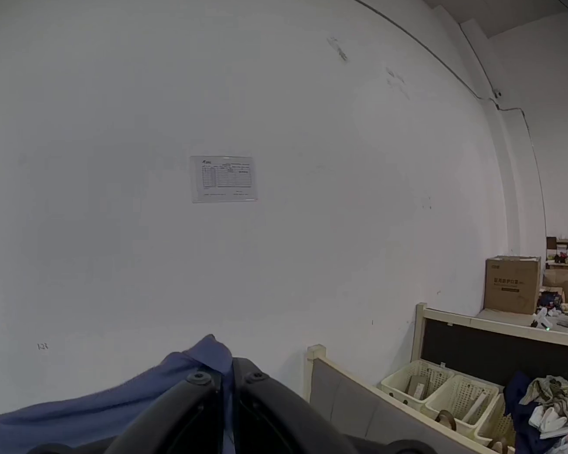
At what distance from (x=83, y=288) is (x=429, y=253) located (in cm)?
171.6

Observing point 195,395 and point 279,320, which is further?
point 279,320

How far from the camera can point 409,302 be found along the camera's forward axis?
4.129ft

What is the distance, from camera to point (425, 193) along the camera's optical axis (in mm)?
1422

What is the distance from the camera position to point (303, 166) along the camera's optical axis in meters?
0.965

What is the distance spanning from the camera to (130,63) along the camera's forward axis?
0.667m

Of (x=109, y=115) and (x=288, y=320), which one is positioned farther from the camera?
(x=288, y=320)

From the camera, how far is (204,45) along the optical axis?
818 mm

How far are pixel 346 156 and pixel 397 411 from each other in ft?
3.228

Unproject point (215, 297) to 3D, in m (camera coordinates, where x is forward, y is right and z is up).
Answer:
(0.749, -0.217, -0.226)

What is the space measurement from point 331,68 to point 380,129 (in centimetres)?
41.1

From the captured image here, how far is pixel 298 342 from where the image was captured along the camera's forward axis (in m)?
0.884

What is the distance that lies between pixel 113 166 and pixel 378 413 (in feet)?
3.403

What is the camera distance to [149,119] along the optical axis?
2.274ft

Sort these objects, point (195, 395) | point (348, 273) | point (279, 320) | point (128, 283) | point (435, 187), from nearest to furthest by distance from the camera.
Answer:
point (195, 395) → point (128, 283) → point (279, 320) → point (348, 273) → point (435, 187)

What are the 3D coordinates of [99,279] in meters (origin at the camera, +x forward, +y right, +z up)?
(0.576, -0.539, -0.147)

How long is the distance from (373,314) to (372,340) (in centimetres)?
12.9

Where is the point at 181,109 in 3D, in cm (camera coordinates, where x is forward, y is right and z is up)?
(75.0, -33.4, 42.0)

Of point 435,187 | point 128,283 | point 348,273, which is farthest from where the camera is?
point 435,187

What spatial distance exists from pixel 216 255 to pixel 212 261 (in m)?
0.025

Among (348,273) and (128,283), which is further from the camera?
(348,273)

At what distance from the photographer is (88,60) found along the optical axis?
58.6 centimetres

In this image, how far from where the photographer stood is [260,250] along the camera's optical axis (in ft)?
2.762
